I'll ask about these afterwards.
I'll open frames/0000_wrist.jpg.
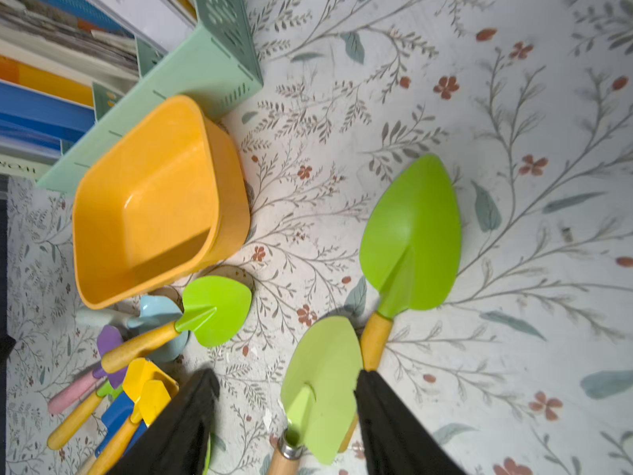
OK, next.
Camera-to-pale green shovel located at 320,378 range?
225 millimeters
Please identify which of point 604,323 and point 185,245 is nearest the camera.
point 604,323
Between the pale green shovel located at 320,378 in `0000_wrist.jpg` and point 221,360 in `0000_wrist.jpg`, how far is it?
127 millimeters
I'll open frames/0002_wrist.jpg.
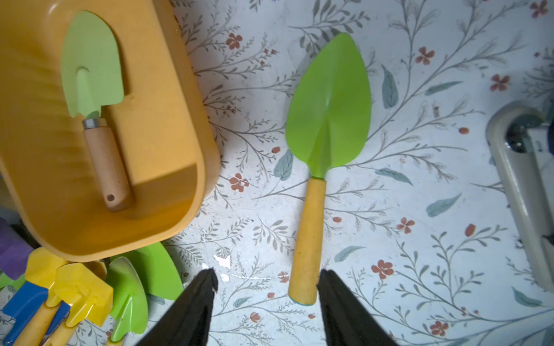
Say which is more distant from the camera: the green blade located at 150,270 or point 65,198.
the green blade located at 150,270
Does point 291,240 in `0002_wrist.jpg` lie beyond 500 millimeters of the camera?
no
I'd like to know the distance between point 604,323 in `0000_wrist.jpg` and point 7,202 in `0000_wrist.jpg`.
1058 millimeters
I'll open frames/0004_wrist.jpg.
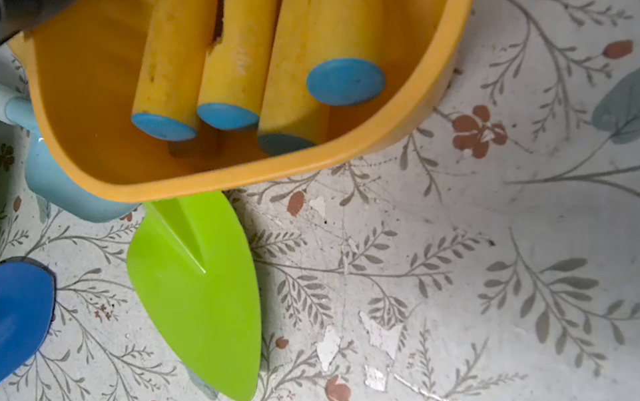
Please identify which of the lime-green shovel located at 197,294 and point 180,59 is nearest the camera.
point 180,59
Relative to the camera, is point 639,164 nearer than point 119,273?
yes
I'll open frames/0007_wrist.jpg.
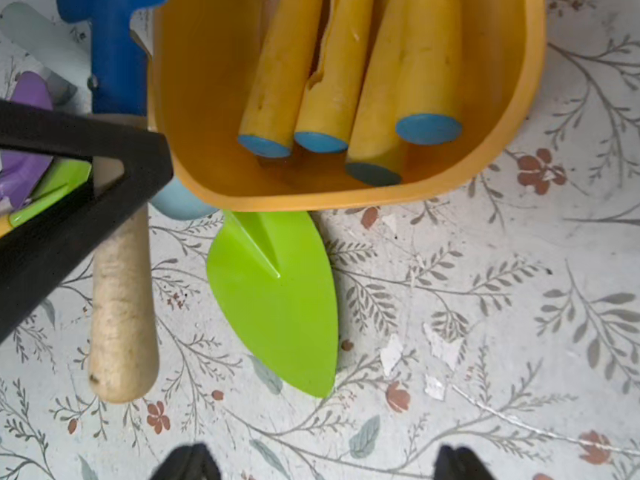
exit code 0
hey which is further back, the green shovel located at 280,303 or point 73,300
point 73,300
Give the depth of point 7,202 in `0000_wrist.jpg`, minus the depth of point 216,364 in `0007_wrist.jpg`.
300 millimeters
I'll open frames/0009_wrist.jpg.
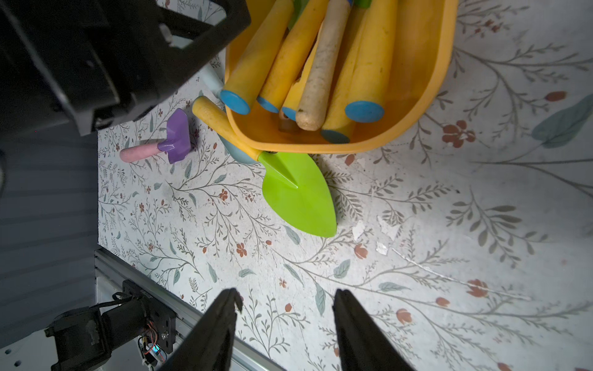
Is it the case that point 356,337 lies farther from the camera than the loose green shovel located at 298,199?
no
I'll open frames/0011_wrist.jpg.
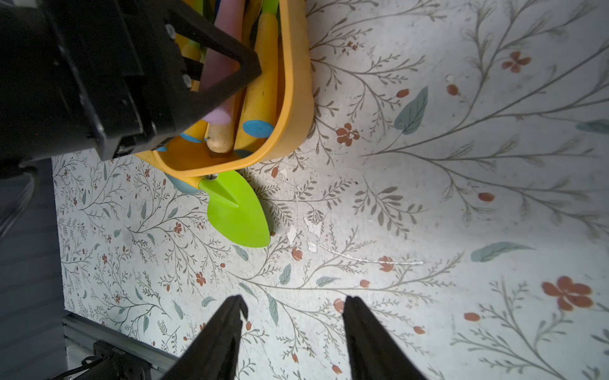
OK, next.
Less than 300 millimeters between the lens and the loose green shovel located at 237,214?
yes
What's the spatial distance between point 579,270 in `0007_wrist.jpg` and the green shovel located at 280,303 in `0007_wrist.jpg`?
145 millimeters
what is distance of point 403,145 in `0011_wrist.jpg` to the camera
165 millimeters
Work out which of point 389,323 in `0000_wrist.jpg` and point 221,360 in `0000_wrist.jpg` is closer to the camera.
point 389,323 in `0000_wrist.jpg`
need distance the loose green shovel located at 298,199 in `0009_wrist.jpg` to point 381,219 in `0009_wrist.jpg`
83 millimeters
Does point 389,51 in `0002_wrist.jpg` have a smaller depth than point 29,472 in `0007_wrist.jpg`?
yes
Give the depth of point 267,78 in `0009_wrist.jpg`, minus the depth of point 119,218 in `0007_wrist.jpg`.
32 millimeters
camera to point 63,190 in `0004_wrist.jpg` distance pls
252 millimeters
